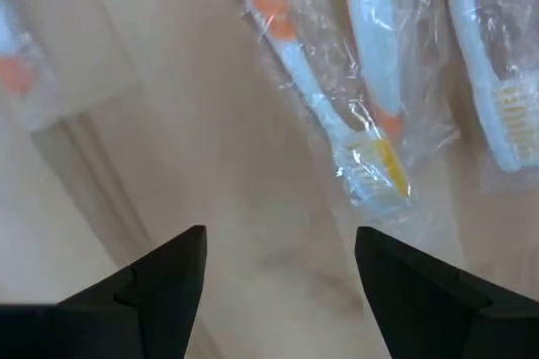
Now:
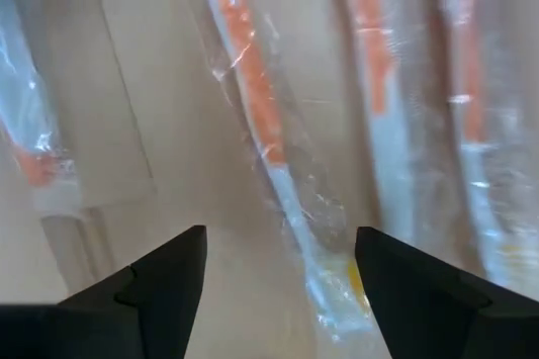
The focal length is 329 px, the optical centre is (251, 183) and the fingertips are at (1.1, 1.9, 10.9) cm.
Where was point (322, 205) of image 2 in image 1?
[342, 81]
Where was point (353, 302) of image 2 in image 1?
[389, 185]
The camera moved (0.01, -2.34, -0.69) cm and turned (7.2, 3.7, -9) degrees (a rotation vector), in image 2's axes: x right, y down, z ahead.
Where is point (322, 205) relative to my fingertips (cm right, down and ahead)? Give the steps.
In image 1: (342, 81)
Lens distortion: small
Without the rotation = (342, 81) rotated by (-7.2, -3.7, 9) degrees = (328, 139)
Disparity in y = 139 - 205 = -66 px
Pixels from centre = 139 - 183 = -44 px
Depth = (focal length * move down - pixels from centre * move ahead) / disparity = (329 * (-2.34) - (-44) * (-0.69)) / (-66) = (-769.86 - 30.36) / (-66) = -800.22 / (-66) = 12.1 cm
Right of the camera = (x - centre x) * depth / focal length = (322 - 251) * 12.1 / 329 = 2.6 cm
Down from the camera = (y - centre y) * depth / focal length = (205 - 183) * 12.1 / 329 = 0.8 cm
From the fingertips = (right, down, depth) - fingertips = (2.6, 0.8, 12.1) - (1.1, 1.9, 10.9) = (1.5, -1.1, 1.2) cm
Between the fingers? maybe
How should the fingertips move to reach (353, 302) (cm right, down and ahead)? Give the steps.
In image 1: (389, 185)
Lens distortion: small
Without the rotation = (389, 185) rotated by (-7.2, -3.7, 9) degrees = (361, 246)
Disparity in y = 246 - 302 = -56 px
Pixels from centre = 246 - 183 = 63 px
Depth = (focal length * move down - pixels from centre * move ahead) / disparity = (329 * (-2.34) - 63 * (-0.69)) / (-56) = (-769.86 - (-43.47)) / (-56) = -726.39 / (-56) = 13.0 cm
Right of the camera = (x - centre x) * depth / focal length = (353 - 251) * 13.0 / 329 = 4.0 cm
Down from the camera = (y - centre y) * depth / focal length = (302 - 183) * 13.0 / 329 = 4.7 cm
From the fingertips = (right, down, depth) - fingertips = (4.0, 4.7, 13.0) - (1.1, 1.9, 10.9) = (2.9, 2.8, 2.1) cm
Between the fingers? no
